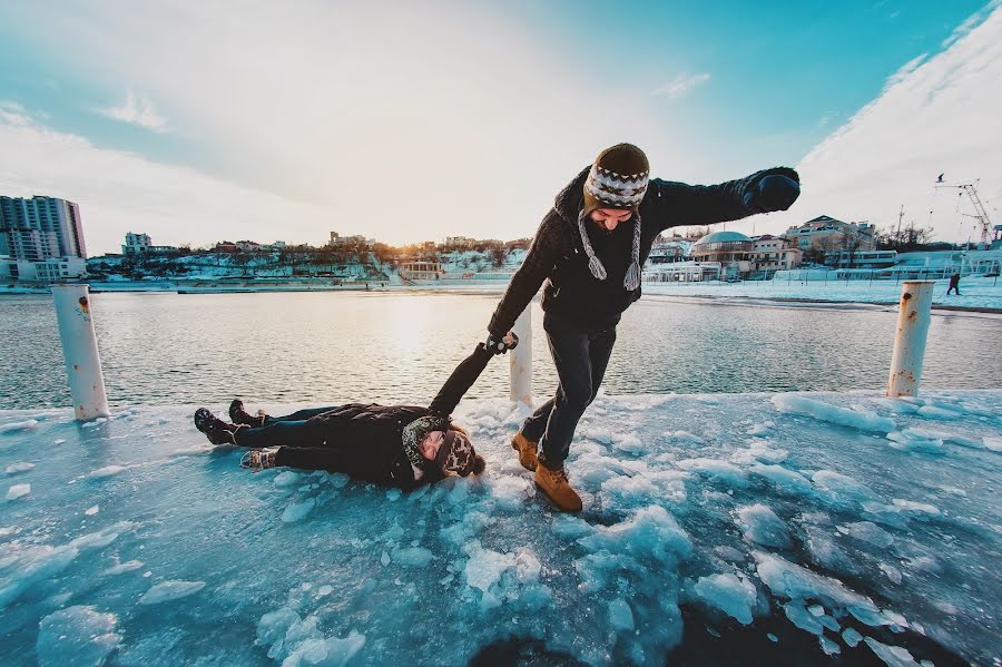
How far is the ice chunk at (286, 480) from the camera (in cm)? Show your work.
Endpoints: (273, 481), (299, 476)
Physical span ≈ 15.7 cm
Span in the image = √((299 - 273)² + (481 - 476)²) = 26 px
Focal length ≈ 390 px
Depth = focal length × physical span / span in the image = 390 × 15.7 / 26 = 235.5 cm
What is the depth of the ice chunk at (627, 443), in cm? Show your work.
Endpoints: (615, 442), (644, 452)
Physical span ≈ 22.0 cm
Span in the image = √((644 - 615)² + (452 - 442)²) = 31 px
Depth = focal length × physical span / span in the image = 390 × 22.0 / 31 = 276.8 cm
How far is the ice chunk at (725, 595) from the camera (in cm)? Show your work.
Endpoints: (694, 585), (752, 618)
Physical span ≈ 25.7 cm
Span in the image = √((752 - 694)² + (618 - 585)²) = 67 px
Depth = focal length × physical span / span in the image = 390 × 25.7 / 67 = 149.6 cm
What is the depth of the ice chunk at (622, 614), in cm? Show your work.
Endpoints: (621, 598), (621, 630)
Physical span ≈ 11.6 cm
Span in the image = 630 - 598 = 32 px
Depth = focal length × physical span / span in the image = 390 × 11.6 / 32 = 141.4 cm
